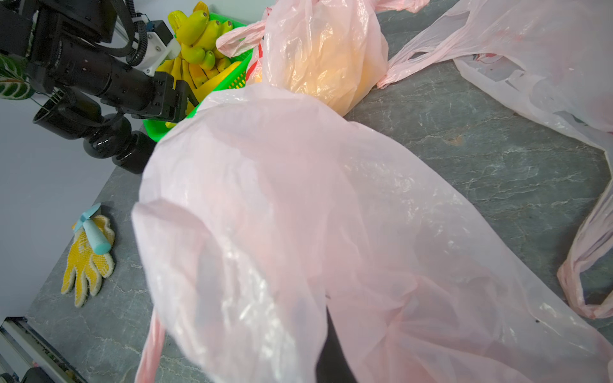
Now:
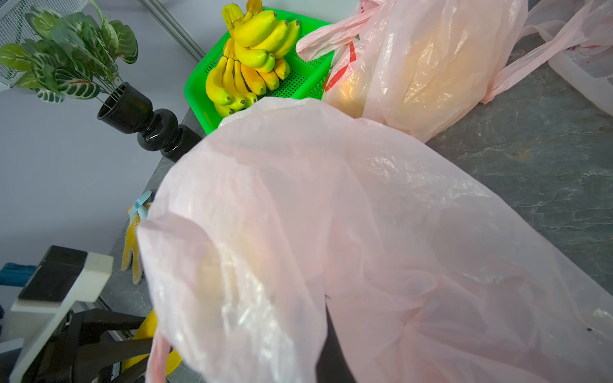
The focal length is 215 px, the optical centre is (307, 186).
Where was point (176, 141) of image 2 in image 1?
[129, 148]
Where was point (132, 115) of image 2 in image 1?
[75, 119]
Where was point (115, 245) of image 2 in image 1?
[55, 267]
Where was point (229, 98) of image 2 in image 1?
hidden
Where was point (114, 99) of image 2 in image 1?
[54, 101]
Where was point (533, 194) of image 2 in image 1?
[466, 173]
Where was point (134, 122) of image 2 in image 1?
[78, 127]
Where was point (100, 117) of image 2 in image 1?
[35, 120]
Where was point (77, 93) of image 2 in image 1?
[5, 92]
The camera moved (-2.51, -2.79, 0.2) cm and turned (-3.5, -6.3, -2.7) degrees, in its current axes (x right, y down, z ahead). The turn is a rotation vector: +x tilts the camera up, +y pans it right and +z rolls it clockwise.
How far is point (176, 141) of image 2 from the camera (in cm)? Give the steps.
Match in image 1: (129, 148)
Lens distortion: small
With the camera's turn undone = (129, 148) rotated by (3.5, 6.3, 2.7) degrees = (166, 131)
Parallax in x = 166 − 176 = -10 px
Pixels from centre = 166 − 307 = -141 px
Depth = (focal length × move right − pixels from centre × move ahead) ÷ parallax = (215 × (-2.51) − (-141) × 0.2) ÷ (-10) = (-539.65 − (-28.2)) ÷ (-10) = -511.45 ÷ (-10) = 51.1 cm
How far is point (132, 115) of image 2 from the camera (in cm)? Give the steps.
Match in image 1: (75, 119)
Lens distortion: small
With the camera's turn undone = (75, 119) rotated by (3.5, 6.3, 2.7) degrees = (120, 102)
Parallax in y = 102 − 115 = -13 px
Pixels from centre = 102 − 186 = -84 px
Depth = (focal length × move down − pixels from centre × move ahead) ÷ parallax = (215 × (-2.79) − (-84) × 0.2) ÷ (-13) = (-599.85 − (-16.8)) ÷ (-13) = -583.05 ÷ (-13) = 44.8 cm
